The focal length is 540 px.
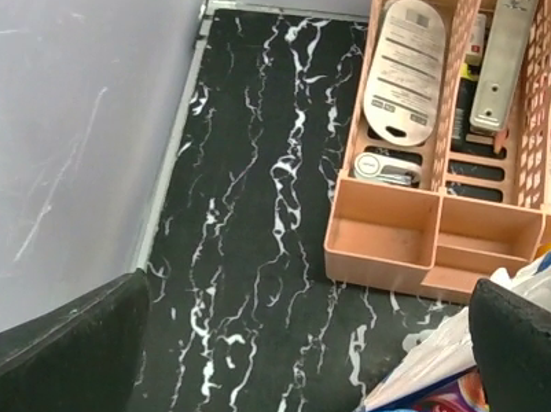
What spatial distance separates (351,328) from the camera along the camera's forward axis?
1.545 feet

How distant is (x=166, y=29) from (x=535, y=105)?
36.6 cm

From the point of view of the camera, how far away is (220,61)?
59.3cm

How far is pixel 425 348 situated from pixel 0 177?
27.9 cm

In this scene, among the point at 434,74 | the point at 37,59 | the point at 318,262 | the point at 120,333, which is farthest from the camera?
the point at 434,74

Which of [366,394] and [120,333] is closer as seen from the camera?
[120,333]

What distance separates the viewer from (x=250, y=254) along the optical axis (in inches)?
19.94

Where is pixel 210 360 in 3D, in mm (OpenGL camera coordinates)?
(-56, -136, -474)

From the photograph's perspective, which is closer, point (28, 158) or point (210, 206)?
point (28, 158)

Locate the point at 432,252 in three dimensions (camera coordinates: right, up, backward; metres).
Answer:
(0.121, -0.035, -0.407)

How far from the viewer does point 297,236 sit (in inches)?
20.01

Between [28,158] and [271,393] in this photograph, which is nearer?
[28,158]

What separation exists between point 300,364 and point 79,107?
276mm

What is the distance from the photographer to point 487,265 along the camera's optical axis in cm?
43.2

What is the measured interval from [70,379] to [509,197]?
470 mm

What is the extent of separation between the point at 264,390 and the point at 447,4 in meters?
0.432

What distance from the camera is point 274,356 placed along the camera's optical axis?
0.469 m

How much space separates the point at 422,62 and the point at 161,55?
26.3 centimetres

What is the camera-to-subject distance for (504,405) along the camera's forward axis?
114mm

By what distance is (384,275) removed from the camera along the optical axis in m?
0.436

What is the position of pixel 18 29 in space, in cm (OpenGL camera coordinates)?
(-15.7, 10.8, -34.3)

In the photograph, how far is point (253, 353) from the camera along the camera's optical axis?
0.472 meters

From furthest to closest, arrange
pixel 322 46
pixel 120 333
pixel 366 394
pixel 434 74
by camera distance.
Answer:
pixel 322 46 > pixel 434 74 > pixel 366 394 > pixel 120 333
